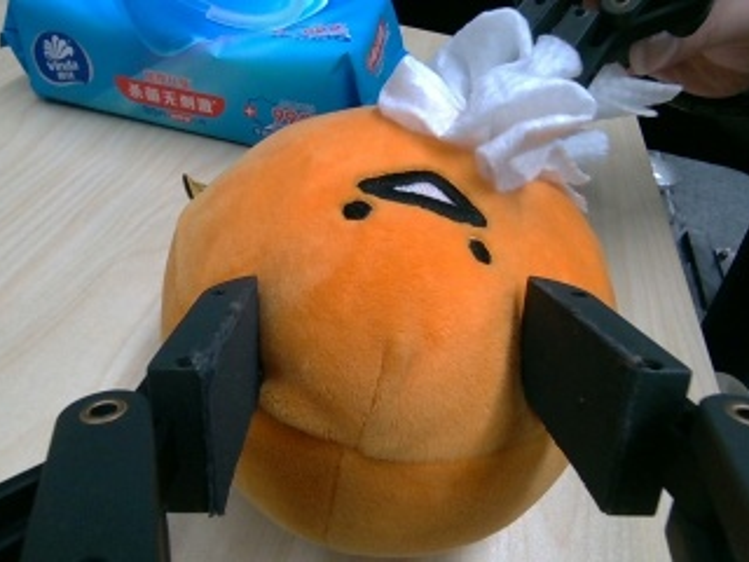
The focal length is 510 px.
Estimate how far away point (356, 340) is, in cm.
8.7
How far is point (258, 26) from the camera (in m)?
0.26
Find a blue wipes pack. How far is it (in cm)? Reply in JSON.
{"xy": [221, 69], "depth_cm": 25.1}
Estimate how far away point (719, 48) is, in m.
0.19
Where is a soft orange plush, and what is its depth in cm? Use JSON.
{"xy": [399, 460], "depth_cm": 8.8}
